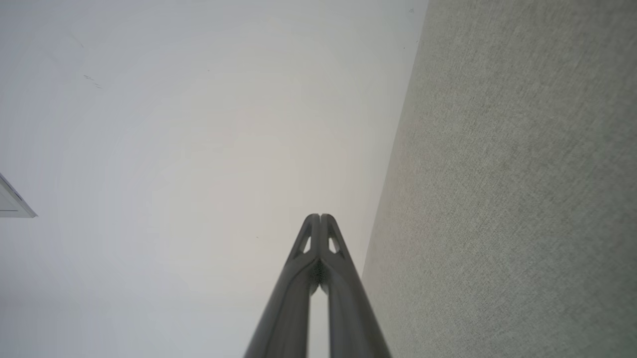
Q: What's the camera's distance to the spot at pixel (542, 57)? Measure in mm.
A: About 131 millimetres.
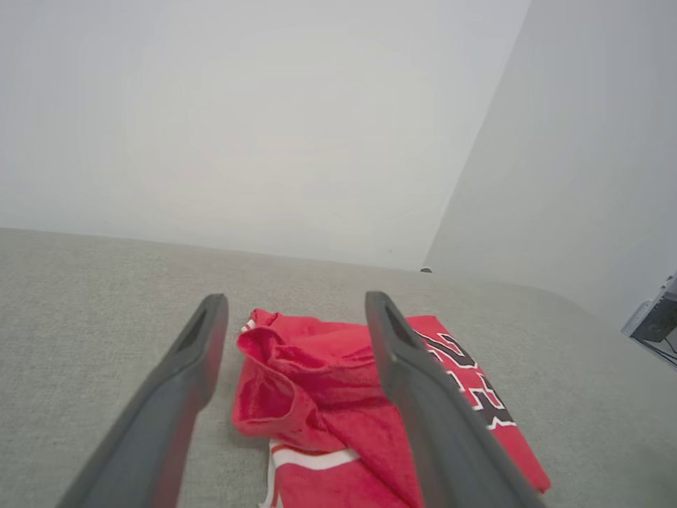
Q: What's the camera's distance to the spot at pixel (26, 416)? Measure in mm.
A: About 191 millimetres.
